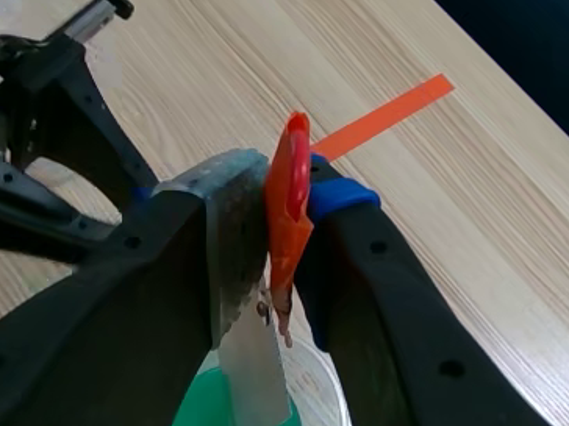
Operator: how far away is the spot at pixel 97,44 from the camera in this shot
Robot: Roughly 0.480 metres from the viewpoint.
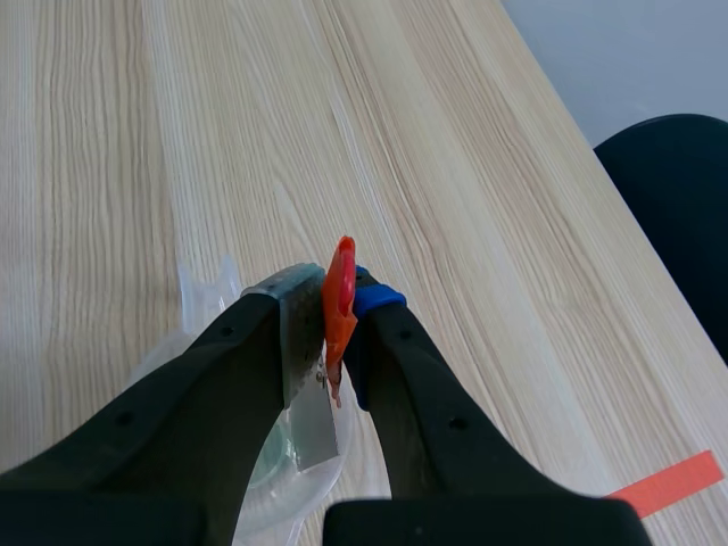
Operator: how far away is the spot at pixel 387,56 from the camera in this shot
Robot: Roughly 0.431 metres from the viewpoint.
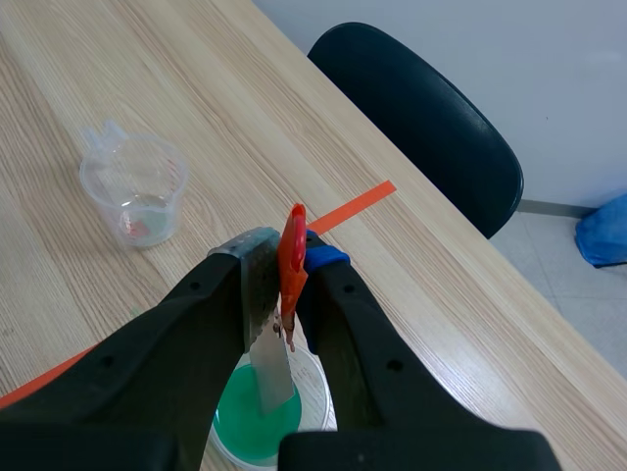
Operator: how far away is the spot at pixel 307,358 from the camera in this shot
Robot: Roughly 0.394 metres from the viewpoint.
